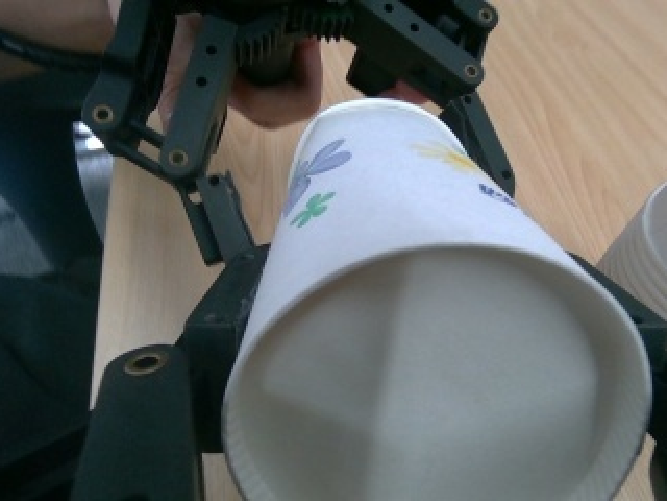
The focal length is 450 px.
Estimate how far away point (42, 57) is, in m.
0.277
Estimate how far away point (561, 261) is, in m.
0.063
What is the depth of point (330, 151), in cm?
9.6
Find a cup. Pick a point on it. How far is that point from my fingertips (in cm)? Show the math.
Where the fingertips would meet: pixel (397, 276), depth ≈ 11.2 cm
Cup: pixel (440, 372), depth ≈ 7.0 cm
Ahead = object depth − fingertip depth = 7.0 − 11.2 = -4.2 cm
Right of the fingertips ≈ 0.3 cm
Down from the fingertips ≈ 1.2 cm
Straight-line distance = √(ahead² + right² + down²) = √((-4.2)² + 0.3² + 1.2²) = 4.4 cm
